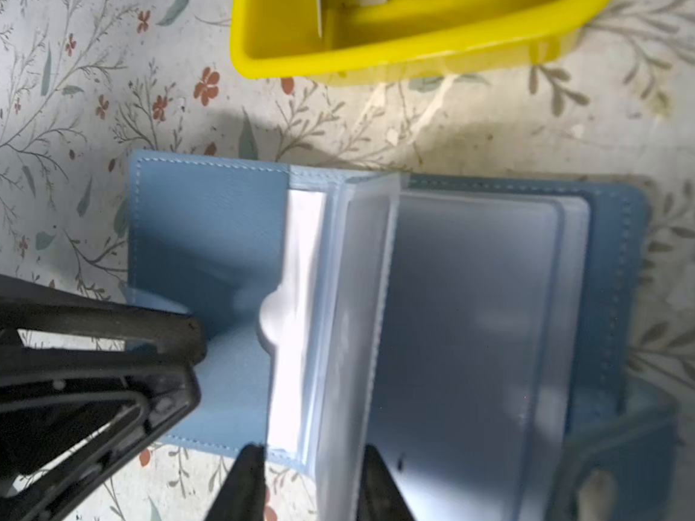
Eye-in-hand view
Q1. Give the depth of the blue card holder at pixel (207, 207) relative to the camera. In centimetres, please. Return JSON.
A1. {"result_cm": 13.4}

Q2. Give the depth of the yellow tray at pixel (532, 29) relative to the camera. In centimetres, please. Return JSON.
A2. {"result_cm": 7.6}

Q3. What left-right shift would put the TCP in line with the yellow tray? In centimetres, please. Return JSON. Count left as positive.
A3. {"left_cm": -4.1}

Q4. lateral/vertical alignment correction for the blue card holder
In centimetres, please. Return JSON. Use signs: + is left and up.
A4. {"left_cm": 3.6, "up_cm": 3.6}

